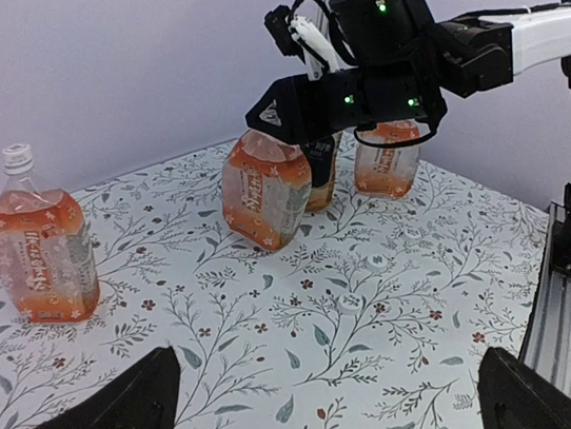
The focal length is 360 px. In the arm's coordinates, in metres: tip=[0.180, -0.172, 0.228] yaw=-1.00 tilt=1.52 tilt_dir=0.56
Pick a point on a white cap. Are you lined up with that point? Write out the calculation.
White cap: at (18, 158)
Where the gripper would land if lowered vertically: below the picture
Error right in the picture ≈ -0.273 m
Error up in the picture ≈ 0.162 m
Picture right, in the arm's axes = (cos(yaw), sin(yaw)) = (cos(-1.00), sin(-1.00)) = (0.540, -0.841)
Picture up, in the arm's axes = (-sin(yaw), cos(yaw)) = (0.841, 0.540)
Move = error right * picture right + error up * picture up = -0.273 * (0.540, -0.841) + 0.162 * (0.841, 0.540) = (-0.011, 0.317) m
New position = tip + move = (0.180, -0.172) + (-0.011, 0.317) = (0.169, 0.145) m
Distance to move = sqrt((-0.011)^2 + 0.317^2) = 0.317 m
Lined up (within 0.02 m)? 0.317 >= 0.02, so no
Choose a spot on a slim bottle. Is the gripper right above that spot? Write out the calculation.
Slim bottle: at (43, 258)
Where the gripper would land if lowered vertically: below the picture
Error right in the picture ≈ -0.266 m
Error up in the picture ≈ 0.152 m
Picture right, in the arm's axes = (cos(yaw), sin(yaw)) = (cos(-1.00), sin(-1.00)) = (0.540, -0.841)
Picture up, in the arm's axes = (-sin(yaw), cos(yaw)) = (0.841, 0.540)
Move = error right * picture right + error up * picture up = -0.266 * (0.540, -0.841) + 0.152 * (0.841, 0.540) = (-0.016, 0.306) m
New position = tip + move = (0.180, -0.172) + (-0.016, 0.306) = (0.164, 0.134) m
Distance to move = sqrt((-0.016)^2 + 0.306^2) = 0.306 m
Lined up (within 0.02 m)? 0.306 >= 0.02, so no
